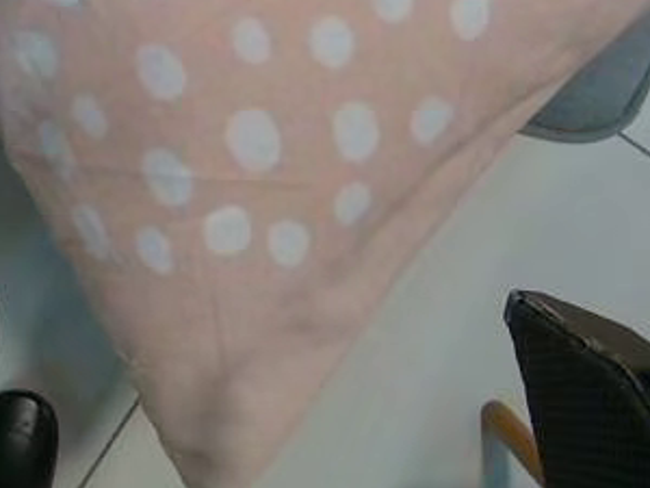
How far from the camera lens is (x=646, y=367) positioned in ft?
0.313

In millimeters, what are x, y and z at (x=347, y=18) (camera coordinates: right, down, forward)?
(5, -55, 218)

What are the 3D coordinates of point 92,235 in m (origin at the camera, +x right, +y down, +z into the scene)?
(-0.064, -0.002, 0.238)

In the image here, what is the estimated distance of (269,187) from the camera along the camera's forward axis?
0.749 ft

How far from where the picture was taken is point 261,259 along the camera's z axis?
237 mm

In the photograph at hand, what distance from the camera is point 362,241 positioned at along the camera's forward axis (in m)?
0.255

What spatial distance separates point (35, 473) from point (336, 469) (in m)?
0.240

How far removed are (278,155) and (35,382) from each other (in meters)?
0.509

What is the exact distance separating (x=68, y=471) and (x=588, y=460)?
63.4 centimetres

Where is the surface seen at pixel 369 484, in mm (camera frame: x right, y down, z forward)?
(34, 194, 739)

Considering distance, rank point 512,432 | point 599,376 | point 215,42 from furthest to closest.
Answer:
1. point 512,432
2. point 215,42
3. point 599,376

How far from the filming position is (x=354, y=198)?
9.52 inches

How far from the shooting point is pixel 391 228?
0.264 meters

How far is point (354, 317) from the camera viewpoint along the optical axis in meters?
0.273

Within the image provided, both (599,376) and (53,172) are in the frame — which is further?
(53,172)

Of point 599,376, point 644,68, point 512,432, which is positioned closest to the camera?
point 599,376

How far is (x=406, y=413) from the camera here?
74.9cm

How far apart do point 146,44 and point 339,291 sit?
9.3 centimetres

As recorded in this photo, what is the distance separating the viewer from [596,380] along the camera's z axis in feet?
0.324

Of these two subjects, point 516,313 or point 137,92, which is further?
point 137,92

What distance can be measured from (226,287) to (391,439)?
0.533 m

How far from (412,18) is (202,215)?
2.88 inches
